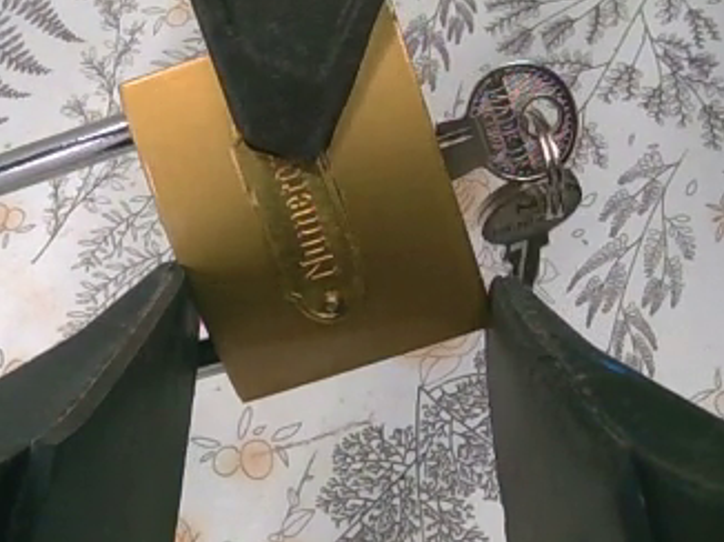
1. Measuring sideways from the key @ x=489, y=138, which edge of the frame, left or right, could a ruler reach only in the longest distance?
left
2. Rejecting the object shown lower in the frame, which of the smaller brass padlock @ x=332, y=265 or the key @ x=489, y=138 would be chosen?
the key
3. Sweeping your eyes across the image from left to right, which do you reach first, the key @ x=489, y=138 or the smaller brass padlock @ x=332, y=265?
the smaller brass padlock
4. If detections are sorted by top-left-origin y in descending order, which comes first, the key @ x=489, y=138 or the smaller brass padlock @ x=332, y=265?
the smaller brass padlock
